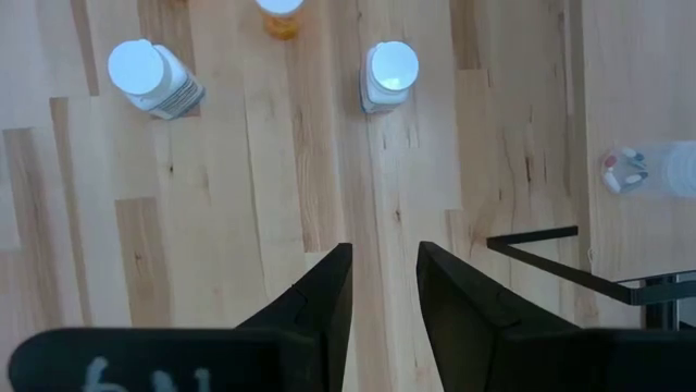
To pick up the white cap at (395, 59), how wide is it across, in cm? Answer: 3.8 centimeters
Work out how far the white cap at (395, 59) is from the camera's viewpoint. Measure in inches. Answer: 11.1 inches
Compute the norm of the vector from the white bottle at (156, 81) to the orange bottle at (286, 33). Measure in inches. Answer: 5.2 inches
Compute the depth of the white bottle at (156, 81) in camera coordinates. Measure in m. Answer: 0.261 meters
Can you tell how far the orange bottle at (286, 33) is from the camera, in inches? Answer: 13.3 inches
